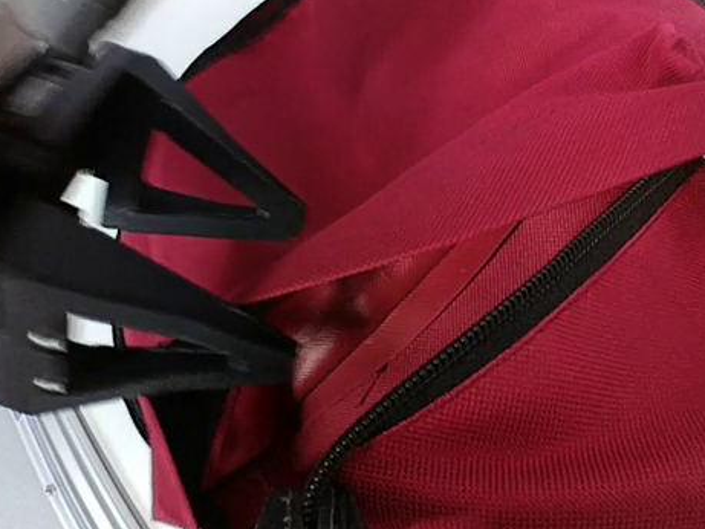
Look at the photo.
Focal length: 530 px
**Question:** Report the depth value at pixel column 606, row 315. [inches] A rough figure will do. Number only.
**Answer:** 5

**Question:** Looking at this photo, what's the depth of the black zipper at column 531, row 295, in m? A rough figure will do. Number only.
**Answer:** 0.14

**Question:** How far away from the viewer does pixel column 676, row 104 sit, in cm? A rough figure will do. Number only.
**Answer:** 13

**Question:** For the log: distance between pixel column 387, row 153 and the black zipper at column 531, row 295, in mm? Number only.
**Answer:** 84

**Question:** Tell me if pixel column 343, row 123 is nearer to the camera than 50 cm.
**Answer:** yes

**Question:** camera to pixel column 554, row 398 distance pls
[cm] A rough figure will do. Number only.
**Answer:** 14

